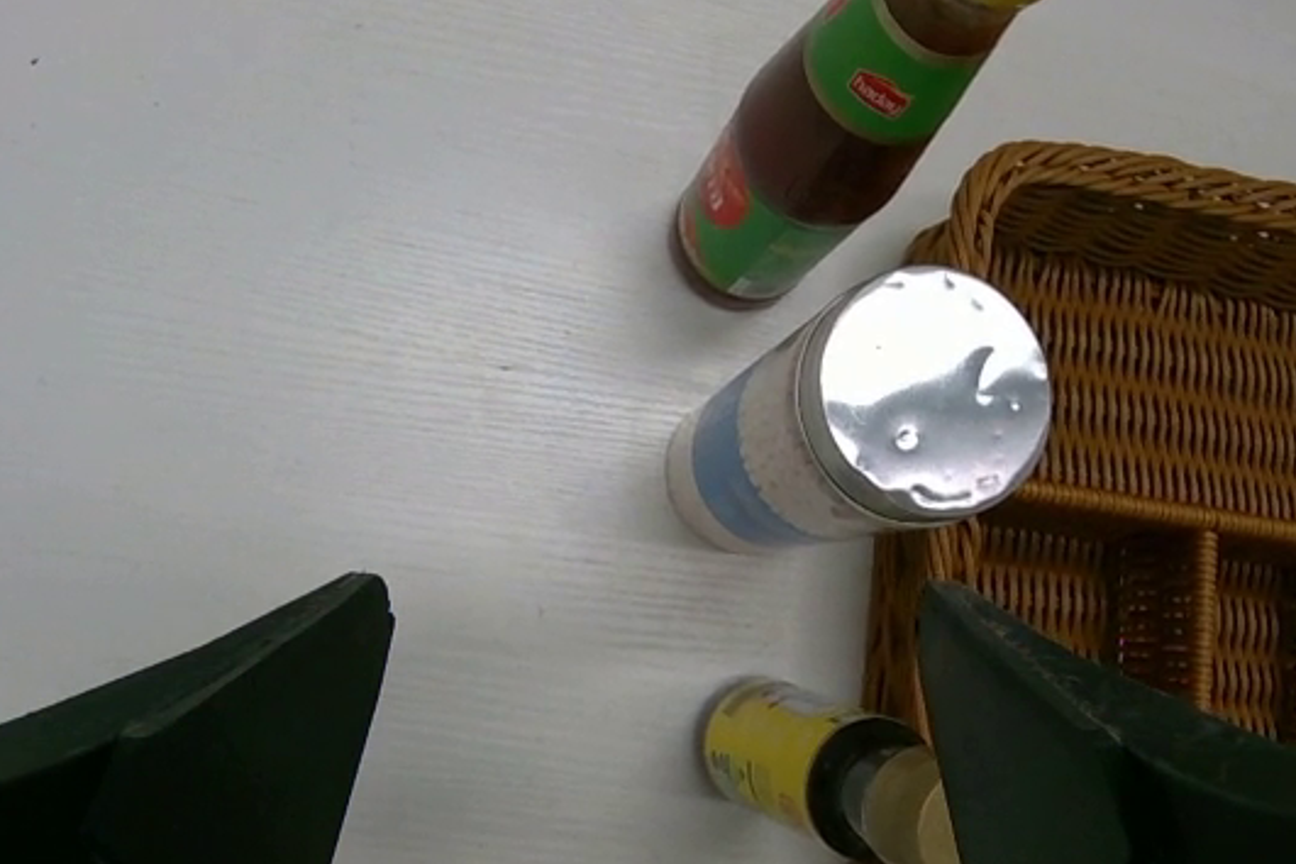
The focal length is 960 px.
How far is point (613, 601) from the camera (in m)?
0.337
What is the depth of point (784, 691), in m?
0.299
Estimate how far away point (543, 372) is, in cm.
33.9
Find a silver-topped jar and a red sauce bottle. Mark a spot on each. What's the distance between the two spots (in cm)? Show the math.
Silver-topped jar: pixel (899, 411), depth ≈ 20.7 cm
Red sauce bottle: pixel (833, 123), depth ≈ 23.8 cm
Difference across the image ≈ 7.5 cm
Depth difference = 23.8 - 20.7 = 3.1 cm
Distance = sqrt(difference across the image^2 + depth difference^2) = sqrt(7.5^2 + 3.1^2) = 8.1 cm
